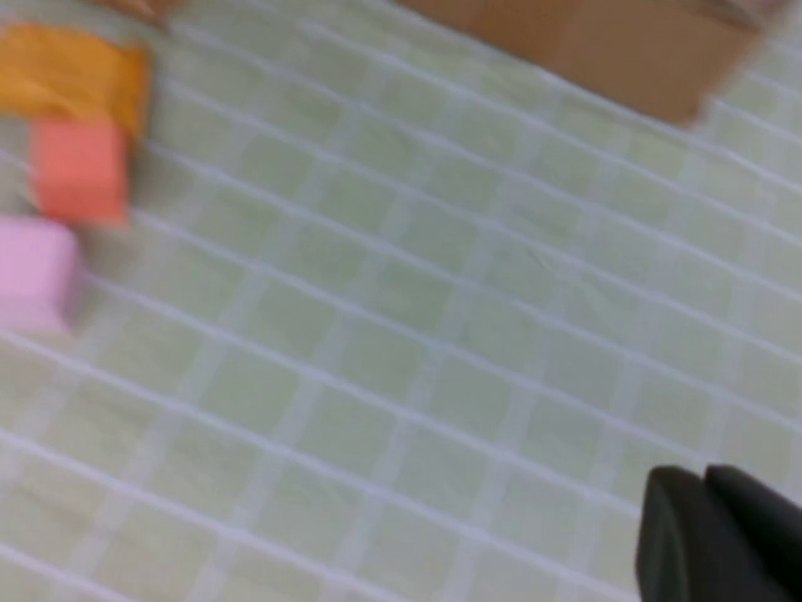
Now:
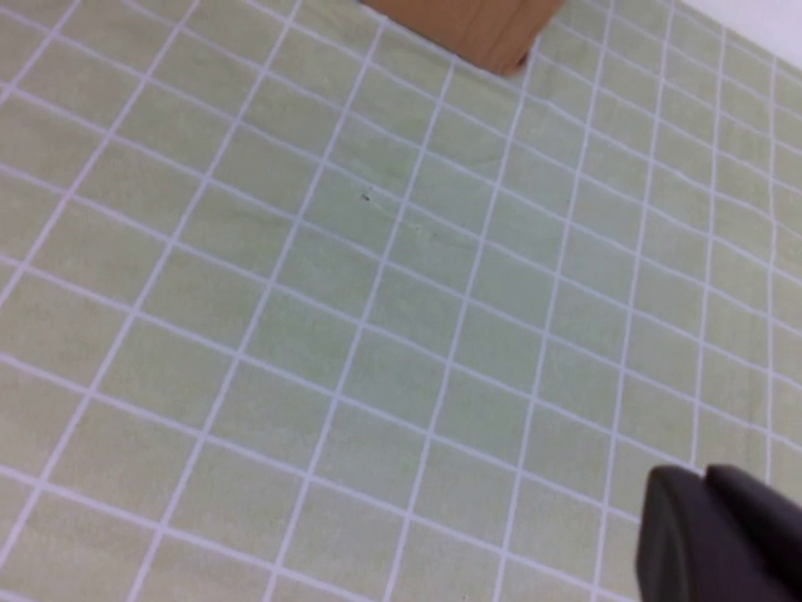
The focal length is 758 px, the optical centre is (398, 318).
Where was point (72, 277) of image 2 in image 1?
[271, 343]
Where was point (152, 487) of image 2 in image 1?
[338, 536]
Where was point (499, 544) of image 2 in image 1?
out of view
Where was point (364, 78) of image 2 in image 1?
[533, 139]
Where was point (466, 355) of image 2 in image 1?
[636, 416]
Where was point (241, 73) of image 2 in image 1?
[417, 144]
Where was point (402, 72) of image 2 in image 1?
[571, 129]
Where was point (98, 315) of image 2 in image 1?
[293, 377]
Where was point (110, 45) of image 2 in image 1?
[304, 128]
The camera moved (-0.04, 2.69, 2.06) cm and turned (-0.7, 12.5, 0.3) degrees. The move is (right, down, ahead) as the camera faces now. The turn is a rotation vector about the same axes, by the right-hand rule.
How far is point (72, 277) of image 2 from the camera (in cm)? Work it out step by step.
In image 1: (271, 343)
Lens distortion: small
Without the rotation = (271, 343) rotated by (0.7, -12.5, -0.3) degrees = (92, 336)
Disparity in y = 336 - 277 = 59 px
Pixels from centre = 336 - 318 = 18 px
Depth = (focal length * move down - pixels from centre * move ahead) / disparity = (758 * 2.69 - 18 * 2.06) / 59 = (2039.02 - 37.08) / 59 = 2001.94 / 59 = 33.9 cm
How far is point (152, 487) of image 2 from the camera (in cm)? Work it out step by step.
In image 1: (338, 536)
Lens distortion: small
Without the rotation = (338, 536) rotated by (0.7, -12.5, -0.3) degrees = (168, 536)
Disparity in y = 536 - 487 = 49 px
Pixels from centre = 536 - 318 = 218 px
Depth = (focal length * move down - pixels from centre * move ahead) / disparity = (758 * 2.69 - 218 * 2.06) / 49 = (2039.02 - 449.08) / 49 = 1589.94 / 49 = 32.4 cm
